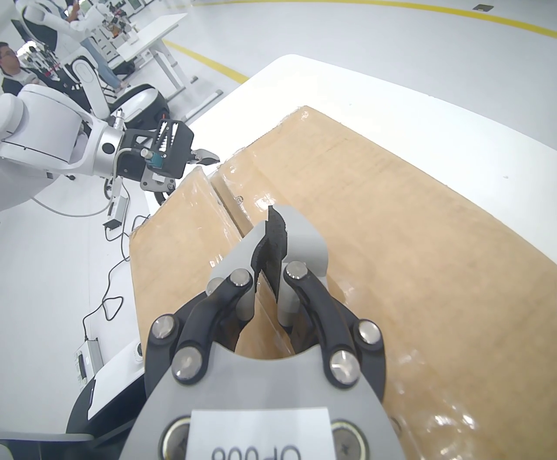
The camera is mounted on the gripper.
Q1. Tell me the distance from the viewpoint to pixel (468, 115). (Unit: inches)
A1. Depth: 12 inches.

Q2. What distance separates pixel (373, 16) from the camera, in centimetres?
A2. I'd estimate 162 centimetres.

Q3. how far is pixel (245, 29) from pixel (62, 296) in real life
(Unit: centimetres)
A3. About 327 centimetres apart.

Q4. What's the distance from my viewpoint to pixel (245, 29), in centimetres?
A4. Approximately 240 centimetres.

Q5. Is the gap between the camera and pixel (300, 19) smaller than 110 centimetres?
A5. no

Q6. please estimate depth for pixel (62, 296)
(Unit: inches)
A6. The camera is 56 inches from pixel (62, 296).

